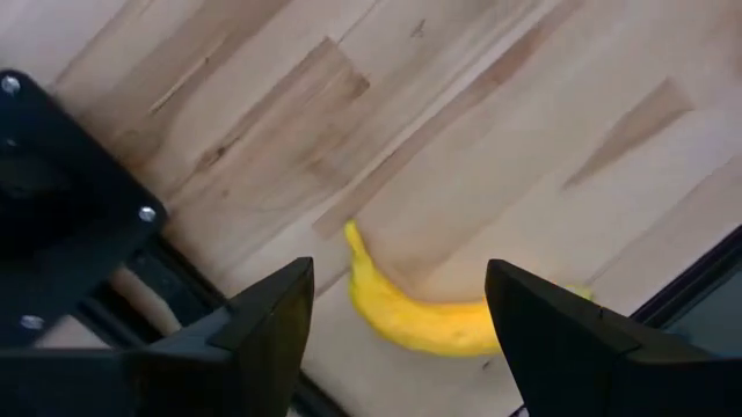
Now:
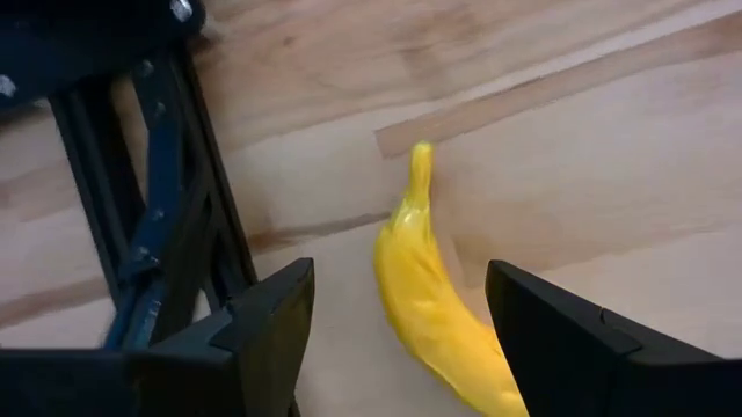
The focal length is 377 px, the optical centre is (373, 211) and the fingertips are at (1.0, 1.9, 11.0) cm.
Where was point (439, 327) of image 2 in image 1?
[409, 326]
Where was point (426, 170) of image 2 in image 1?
[357, 240]
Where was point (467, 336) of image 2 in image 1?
[426, 322]
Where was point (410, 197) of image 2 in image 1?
[356, 259]
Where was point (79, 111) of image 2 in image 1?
[98, 310]
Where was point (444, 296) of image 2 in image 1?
[402, 306]
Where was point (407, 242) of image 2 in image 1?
[368, 291]
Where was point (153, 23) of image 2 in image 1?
[128, 230]
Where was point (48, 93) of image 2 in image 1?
[68, 310]
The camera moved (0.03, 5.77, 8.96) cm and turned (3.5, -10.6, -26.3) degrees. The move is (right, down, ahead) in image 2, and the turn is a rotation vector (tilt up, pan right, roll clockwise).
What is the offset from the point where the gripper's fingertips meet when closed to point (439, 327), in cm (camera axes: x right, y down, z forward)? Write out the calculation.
Same point in image 1: (409, 326)
Lens distortion: small
Corrected for the turn = (409, 326) rotated by (-3.5, 10.6, 26.3) degrees = (417, 374)
Disparity in y = 374 - 327 = 47 px
Pixels from centre = 374 - 211 = 163 px
Depth = (focal length × move down - pixels from centre × move ahead) / disparity = (377 × 5.77 - 163 × 8.96) / 47 = (2175.29 - 1460.48) / 47 = 714.81 / 47 = 15.2 cm
Right of the camera = (x - centre x) × depth / focal length = (439 - 373) × 15.2 / 377 = 2.7 cm
Down from the camera = (y - centre y) × depth / focal length = (327 - 211) × 15.2 / 377 = 4.7 cm
Offset = (right, down, depth) - fingertips = (2.7, 4.7, 15.2) - (1.0, 1.9, 11.0) = (1.7, 2.8, 4.2) cm
Between the fingers? no
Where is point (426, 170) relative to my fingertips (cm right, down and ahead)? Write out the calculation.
Same point in image 1: (357, 240)
Lens distortion: small
Corrected for the turn = (357, 240) rotated by (-3.5, 10.6, 26.3) degrees = (408, 268)
Disparity in y = 268 - 170 = 98 px
Pixels from centre = 268 - 211 = 57 px
Depth = (focal length × move down - pixels from centre × move ahead) / disparity = (377 × 5.77 - 57 × 8.96) / 98 = (2175.29 - 510.72) / 98 = 1664.57 / 98 = 17.0 cm
Right of the camera = (x - centre x) × depth / focal length = (426 - 373) × 17.0 / 377 = 2.4 cm
Down from the camera = (y - centre y) × depth / focal length = (170 - 211) × 17.0 / 377 = -1.8 cm
Offset = (right, down, depth) - fingertips = (2.4, -1.8, 17.0) - (1.0, 1.9, 11.0) = (1.4, -3.7, 6.0) cm
Between the fingers? no
